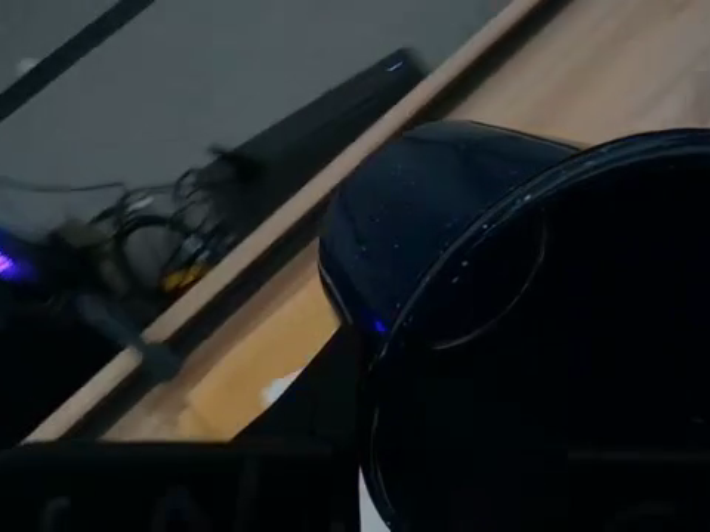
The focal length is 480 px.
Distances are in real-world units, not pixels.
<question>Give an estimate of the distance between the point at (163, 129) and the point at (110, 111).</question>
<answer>It's about 16.4 cm.</answer>
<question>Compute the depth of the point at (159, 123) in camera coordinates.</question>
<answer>Roughly 132.9 cm from the viewpoint.</answer>
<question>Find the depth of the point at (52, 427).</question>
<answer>Maybe 37.7 cm.</answer>
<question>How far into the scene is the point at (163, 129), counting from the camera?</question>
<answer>That's 132.5 cm.</answer>
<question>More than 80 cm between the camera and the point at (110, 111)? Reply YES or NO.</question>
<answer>YES.</answer>
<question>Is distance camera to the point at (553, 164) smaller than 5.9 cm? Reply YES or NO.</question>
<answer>NO.</answer>
